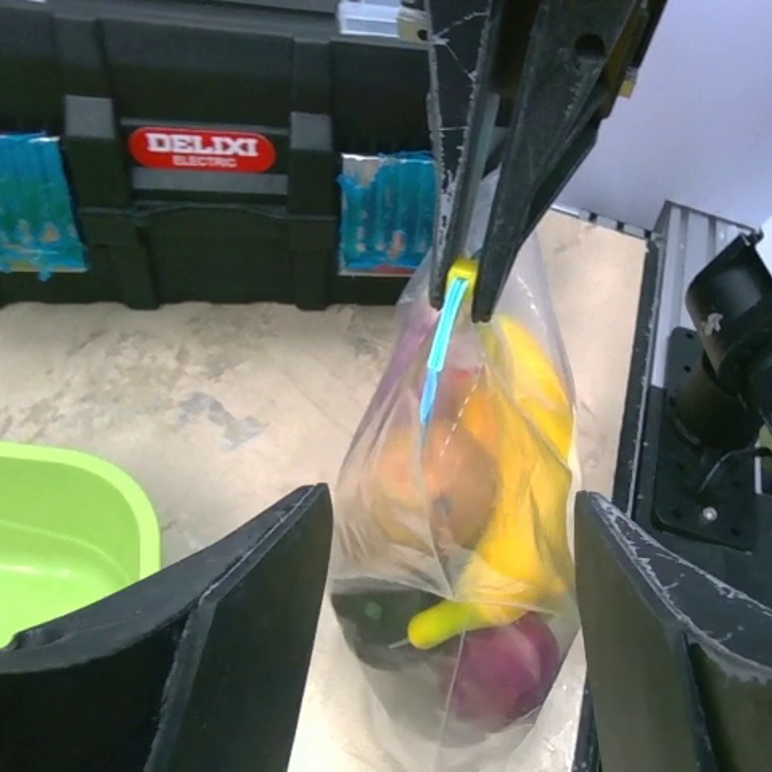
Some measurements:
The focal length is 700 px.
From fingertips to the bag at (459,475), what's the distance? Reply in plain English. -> Distance is 9.8 cm.
